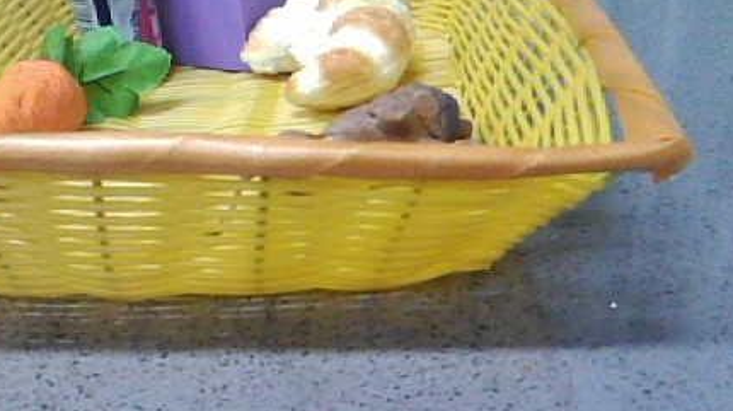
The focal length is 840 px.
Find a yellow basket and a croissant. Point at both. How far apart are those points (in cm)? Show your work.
Yellow basket: at (178, 200), depth ≈ 22.9 cm
Croissant: at (340, 34), depth ≈ 41.2 cm
Gap across the image ≈ 12.3 cm
Depth gap = 41.2 - 22.9 = 18.3 cm
Total distance = sqrt(gap across the image^2 + depth gap^2) = sqrt(12.3^2 + 18.3^2) = 22.0 cm
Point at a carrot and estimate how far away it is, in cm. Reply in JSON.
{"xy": [36, 94], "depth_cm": 36.6}
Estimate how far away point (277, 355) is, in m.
0.259
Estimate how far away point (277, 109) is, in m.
0.431
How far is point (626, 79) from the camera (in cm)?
25.1
